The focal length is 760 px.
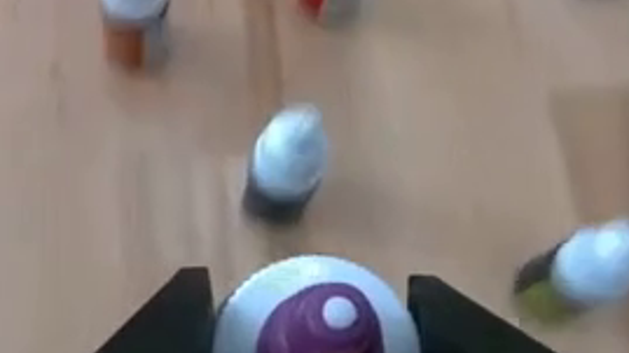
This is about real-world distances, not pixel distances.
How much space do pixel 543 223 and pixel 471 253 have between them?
0.025 m

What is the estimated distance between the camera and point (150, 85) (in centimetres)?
22.1

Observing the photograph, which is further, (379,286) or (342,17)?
(342,17)

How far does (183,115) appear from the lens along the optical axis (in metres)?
0.219

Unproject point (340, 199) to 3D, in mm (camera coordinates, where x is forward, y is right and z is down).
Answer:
(217, 7, 7)

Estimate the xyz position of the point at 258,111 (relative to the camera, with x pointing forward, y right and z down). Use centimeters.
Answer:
(22.3, -1.7, -1.9)

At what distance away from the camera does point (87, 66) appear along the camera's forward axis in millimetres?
220

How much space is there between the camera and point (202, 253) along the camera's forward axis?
8.02 inches

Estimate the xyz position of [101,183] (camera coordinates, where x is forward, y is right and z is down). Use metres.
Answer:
(0.207, -0.059, 0.002)

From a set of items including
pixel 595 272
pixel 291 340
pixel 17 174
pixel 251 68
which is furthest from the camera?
pixel 251 68

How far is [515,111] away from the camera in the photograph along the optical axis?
238 millimetres

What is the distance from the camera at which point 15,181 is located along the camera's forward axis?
0.666 ft

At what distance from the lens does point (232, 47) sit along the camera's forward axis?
0.230 m

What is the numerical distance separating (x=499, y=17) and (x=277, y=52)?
7.5 cm

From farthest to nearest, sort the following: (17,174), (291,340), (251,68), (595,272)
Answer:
(251,68) → (17,174) → (595,272) → (291,340)

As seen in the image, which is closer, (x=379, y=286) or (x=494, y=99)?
(x=379, y=286)

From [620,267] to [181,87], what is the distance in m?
0.127

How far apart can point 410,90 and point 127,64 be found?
0.085 metres

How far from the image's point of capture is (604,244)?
181 mm

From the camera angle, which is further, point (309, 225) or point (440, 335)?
point (309, 225)

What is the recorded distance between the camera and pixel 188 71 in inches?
8.84

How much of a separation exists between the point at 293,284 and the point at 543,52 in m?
0.182

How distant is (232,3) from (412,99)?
0.063 metres
